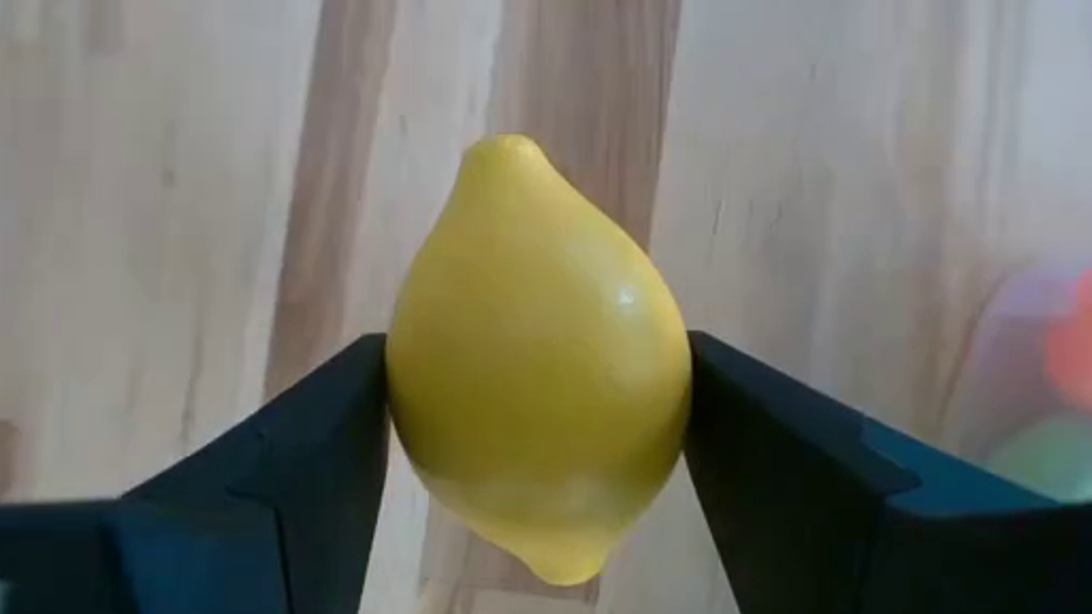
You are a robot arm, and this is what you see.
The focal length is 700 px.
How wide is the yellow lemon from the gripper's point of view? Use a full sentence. Edge to edge, the yellow lemon spans 0.044 metres.
